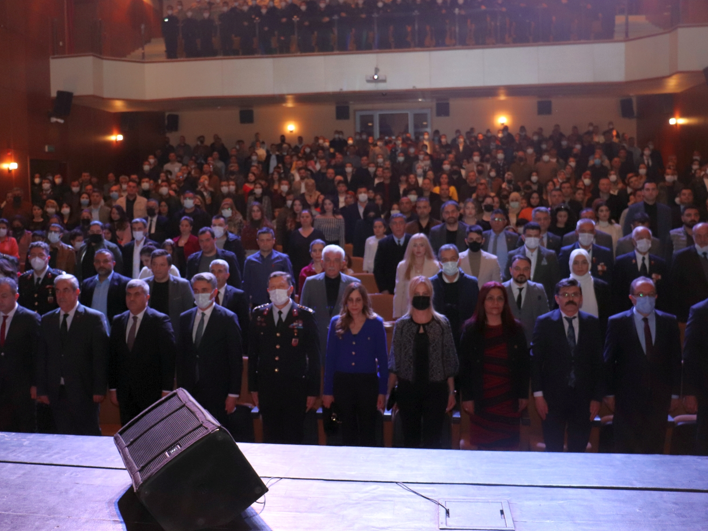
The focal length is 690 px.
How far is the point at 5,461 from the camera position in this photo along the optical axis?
3.12m

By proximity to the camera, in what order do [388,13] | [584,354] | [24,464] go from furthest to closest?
[388,13]
[584,354]
[24,464]

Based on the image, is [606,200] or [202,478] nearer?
[202,478]

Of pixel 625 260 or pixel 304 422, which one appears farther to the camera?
pixel 625 260

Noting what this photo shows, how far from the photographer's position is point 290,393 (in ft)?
14.5

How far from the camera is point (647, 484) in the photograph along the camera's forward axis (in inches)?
112

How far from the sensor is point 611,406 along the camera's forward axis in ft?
14.3

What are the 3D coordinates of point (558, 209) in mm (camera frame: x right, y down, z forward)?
(2277, -624, 7735)

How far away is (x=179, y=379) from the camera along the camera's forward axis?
4.56 metres

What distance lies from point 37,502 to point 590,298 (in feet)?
13.8

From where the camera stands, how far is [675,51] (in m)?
12.4

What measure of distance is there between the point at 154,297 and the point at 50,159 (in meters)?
10.5

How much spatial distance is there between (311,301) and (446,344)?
1.46 meters

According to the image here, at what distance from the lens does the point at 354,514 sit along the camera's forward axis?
261cm

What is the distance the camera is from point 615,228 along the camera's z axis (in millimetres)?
7628

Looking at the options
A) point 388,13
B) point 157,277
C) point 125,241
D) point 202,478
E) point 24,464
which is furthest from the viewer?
point 388,13

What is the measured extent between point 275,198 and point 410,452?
26.8ft

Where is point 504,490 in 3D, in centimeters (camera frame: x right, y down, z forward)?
(61, 92, 283)

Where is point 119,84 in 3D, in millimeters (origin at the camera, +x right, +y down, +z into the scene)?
(-5110, -3941, 14749)

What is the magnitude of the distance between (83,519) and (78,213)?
9.82 metres

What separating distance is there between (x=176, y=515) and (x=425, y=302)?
2.23m

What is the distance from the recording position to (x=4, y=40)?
12.9 metres
